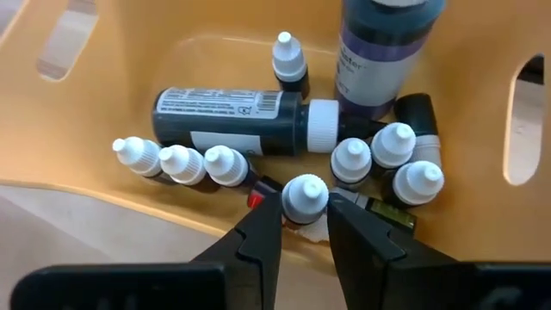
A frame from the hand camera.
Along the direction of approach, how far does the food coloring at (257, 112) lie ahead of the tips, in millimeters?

Along where the gripper points, the separation between its tips and the food coloring at (257, 112) is 36 mm.

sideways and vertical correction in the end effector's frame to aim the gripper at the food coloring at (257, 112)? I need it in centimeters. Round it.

To center the food coloring at (257, 112) on the tool axis, the gripper moves 2 cm to the left and 3 cm up.

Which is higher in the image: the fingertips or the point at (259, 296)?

The fingertips are higher in the image.

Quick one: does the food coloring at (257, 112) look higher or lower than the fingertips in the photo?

The food coloring at (257, 112) is higher in the photo.

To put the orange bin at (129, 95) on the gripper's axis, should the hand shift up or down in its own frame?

To aim directly at the orange bin at (129, 95), the end effector must shift, in its own frame, up.

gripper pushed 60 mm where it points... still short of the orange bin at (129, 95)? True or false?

true

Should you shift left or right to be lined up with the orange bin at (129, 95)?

Compared with the jaws, the orange bin at (129, 95) is off to the left.

